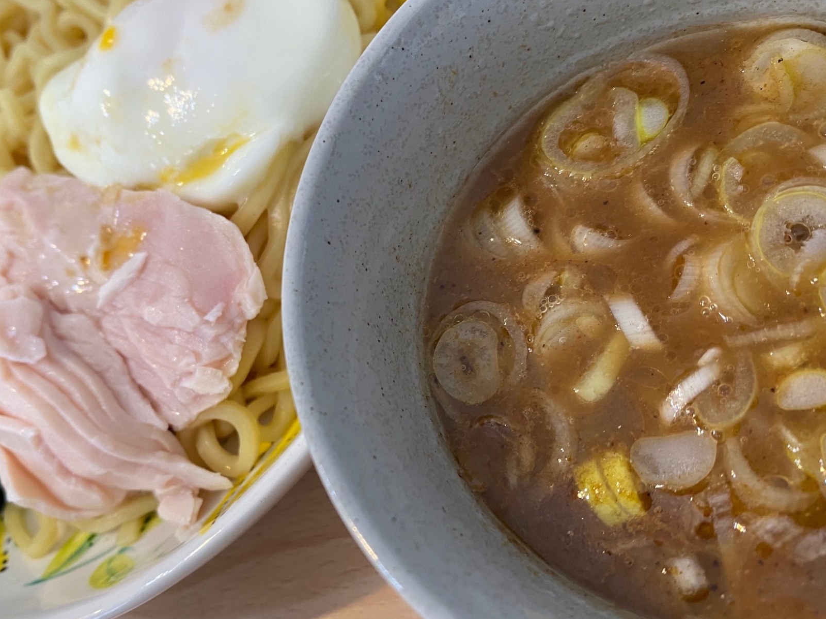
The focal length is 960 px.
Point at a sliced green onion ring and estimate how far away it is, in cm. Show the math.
Position in the image: (612, 120)
Edges: (547, 164), (684, 72)
Size in the image = √((684 − 547)² + (164 − 72)²) = 165 px
True size ≈ 2.4 cm
Depth = focal length × true size ÷ size in the image = 960 × 2.4 ÷ 165 = 14.0 cm
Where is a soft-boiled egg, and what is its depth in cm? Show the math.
Position in the image: (203, 78)
Edges: (57, 156), (348, 4)
Size in the image = √((348 − 57)² + (156 − 4)²) = 328 px
True size ≈ 6.2 cm
Depth = focal length × true size ÷ size in the image = 960 × 6.2 ÷ 328 = 18.1 cm
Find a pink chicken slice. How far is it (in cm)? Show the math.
Position in the image: (94, 336)
Edges: (73, 178), (113, 507)
Size in the image = √((113 − 73)² + (507 − 178)²) = 331 px
True size ≈ 6.3 cm
Depth = focal length × true size ÷ size in the image = 960 × 6.3 ÷ 331 = 18.3 cm
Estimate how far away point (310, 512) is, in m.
0.169
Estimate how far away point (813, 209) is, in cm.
12.9
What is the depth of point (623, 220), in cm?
13.6
